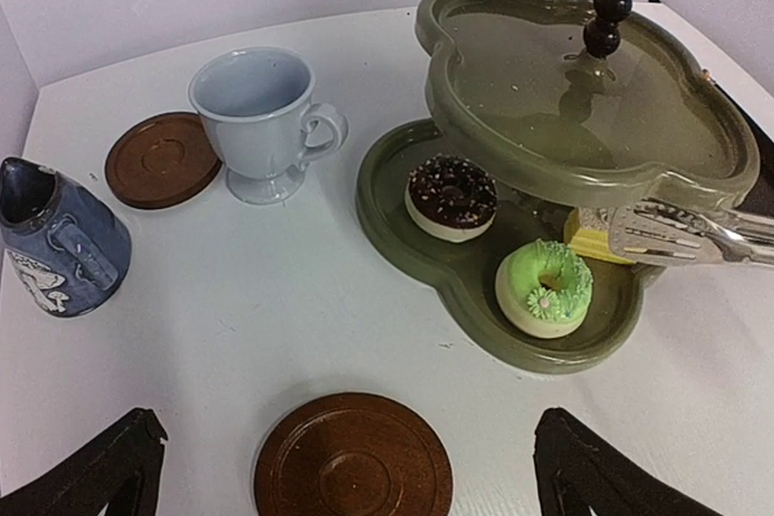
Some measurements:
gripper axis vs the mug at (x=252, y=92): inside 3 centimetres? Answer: No.
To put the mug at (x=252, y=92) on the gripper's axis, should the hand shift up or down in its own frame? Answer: Up.
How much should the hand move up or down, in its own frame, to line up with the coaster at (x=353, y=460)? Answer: Down: 13 centimetres.
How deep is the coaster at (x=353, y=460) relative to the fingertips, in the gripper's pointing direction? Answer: 8 centimetres.
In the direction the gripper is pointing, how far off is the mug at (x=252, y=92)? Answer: 27 centimetres.
